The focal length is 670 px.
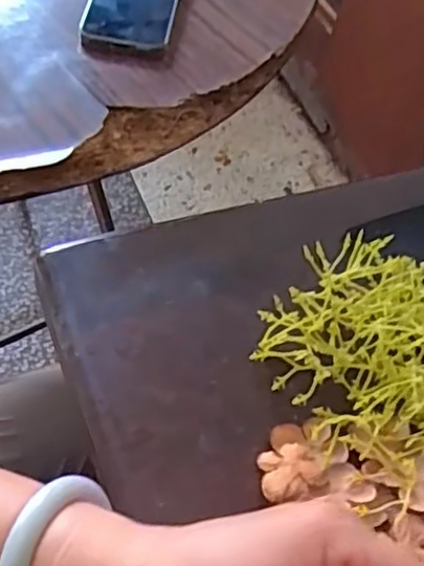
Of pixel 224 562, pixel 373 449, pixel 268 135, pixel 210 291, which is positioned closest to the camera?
pixel 224 562

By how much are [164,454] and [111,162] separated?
282 mm

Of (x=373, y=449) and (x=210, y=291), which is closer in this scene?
(x=373, y=449)

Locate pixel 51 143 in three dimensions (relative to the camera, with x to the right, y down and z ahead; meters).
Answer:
(-0.124, -0.106, 0.514)

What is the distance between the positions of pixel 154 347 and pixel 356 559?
18.1cm

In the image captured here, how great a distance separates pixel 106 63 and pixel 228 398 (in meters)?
0.364

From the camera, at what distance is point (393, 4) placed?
146.3cm

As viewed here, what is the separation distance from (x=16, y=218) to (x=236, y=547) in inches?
53.05

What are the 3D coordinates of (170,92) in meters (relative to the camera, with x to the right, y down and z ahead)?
(-0.038, -0.162, 0.593)

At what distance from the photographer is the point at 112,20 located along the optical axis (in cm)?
62.8

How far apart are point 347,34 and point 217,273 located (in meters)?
1.368

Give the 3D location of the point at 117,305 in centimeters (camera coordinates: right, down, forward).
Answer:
(-5.6, 1.4, 38.8)

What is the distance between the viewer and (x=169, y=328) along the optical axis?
1.254ft

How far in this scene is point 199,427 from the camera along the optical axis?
350 millimetres

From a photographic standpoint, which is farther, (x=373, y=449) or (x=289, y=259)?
(x=289, y=259)

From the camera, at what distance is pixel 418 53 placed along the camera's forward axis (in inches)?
57.27

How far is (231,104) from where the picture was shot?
0.615 m

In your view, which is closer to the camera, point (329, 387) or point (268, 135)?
point (329, 387)

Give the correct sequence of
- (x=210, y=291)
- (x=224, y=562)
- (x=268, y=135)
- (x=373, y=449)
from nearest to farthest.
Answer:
1. (x=224, y=562)
2. (x=373, y=449)
3. (x=210, y=291)
4. (x=268, y=135)

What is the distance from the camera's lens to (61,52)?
1.969 feet

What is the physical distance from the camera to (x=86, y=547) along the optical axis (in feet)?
0.766

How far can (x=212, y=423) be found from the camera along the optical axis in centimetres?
35.2
